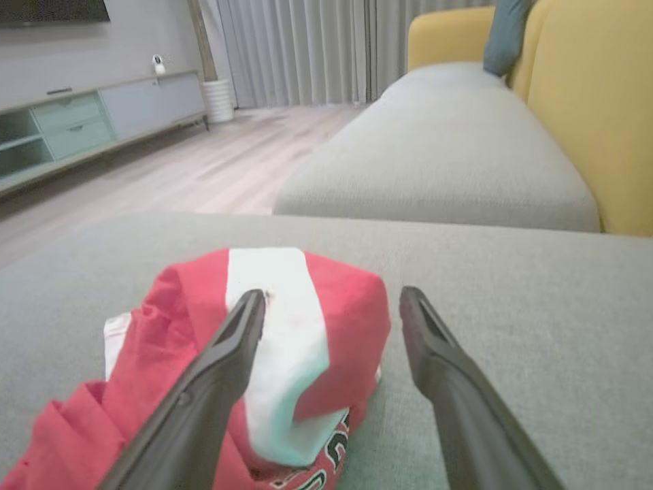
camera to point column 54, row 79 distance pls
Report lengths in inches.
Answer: Its depth is about 86.2in.
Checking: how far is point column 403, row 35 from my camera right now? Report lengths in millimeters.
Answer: 3226mm, roughly.
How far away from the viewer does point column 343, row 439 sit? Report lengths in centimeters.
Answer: I'd say 14.6cm.
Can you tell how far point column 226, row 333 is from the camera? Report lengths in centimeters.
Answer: 9.0cm from the camera.
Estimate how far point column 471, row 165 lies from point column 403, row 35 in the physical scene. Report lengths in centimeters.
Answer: Approximately 322.5cm.
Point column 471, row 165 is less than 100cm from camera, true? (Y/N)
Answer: Y.
